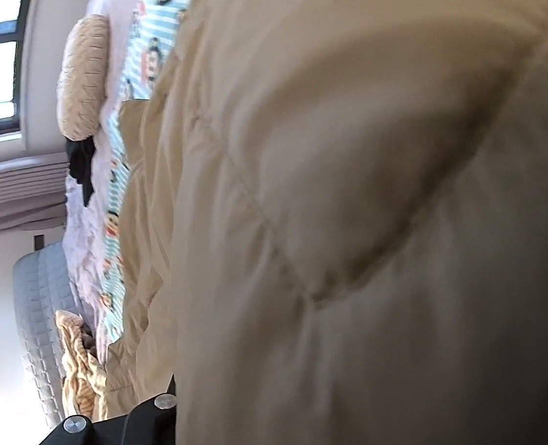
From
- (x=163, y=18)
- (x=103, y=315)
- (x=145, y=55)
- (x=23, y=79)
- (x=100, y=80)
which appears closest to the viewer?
(x=163, y=18)

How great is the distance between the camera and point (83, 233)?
1170mm

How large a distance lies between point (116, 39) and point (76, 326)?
43.04 inches

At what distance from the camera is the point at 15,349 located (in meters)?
1.144

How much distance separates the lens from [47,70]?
127.4 cm

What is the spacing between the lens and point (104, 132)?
613 millimetres

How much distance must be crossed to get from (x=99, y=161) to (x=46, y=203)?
1707 millimetres

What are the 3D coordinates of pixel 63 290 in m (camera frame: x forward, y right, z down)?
(1.318, -1.145, 0.338)

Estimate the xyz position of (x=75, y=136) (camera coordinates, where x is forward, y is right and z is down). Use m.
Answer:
(0.687, -0.541, -0.266)

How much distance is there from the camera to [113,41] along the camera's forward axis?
1.625ft

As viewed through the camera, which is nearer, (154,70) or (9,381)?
(154,70)

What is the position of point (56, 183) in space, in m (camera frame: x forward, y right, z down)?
(1.722, -1.516, -0.338)

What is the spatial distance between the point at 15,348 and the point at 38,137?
138.0 centimetres

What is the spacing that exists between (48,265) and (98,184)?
114.5cm

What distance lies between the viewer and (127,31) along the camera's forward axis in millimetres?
413

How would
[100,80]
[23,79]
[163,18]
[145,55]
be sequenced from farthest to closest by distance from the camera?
[23,79], [100,80], [145,55], [163,18]

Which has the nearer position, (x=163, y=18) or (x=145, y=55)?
(x=163, y=18)

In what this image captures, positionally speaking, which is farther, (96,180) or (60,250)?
(60,250)

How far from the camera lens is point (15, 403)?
0.933 metres

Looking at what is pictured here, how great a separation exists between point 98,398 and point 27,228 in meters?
1.759

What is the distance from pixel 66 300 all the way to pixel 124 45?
1.404 meters

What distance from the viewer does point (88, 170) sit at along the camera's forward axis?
0.848 meters

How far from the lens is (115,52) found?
0.482 meters
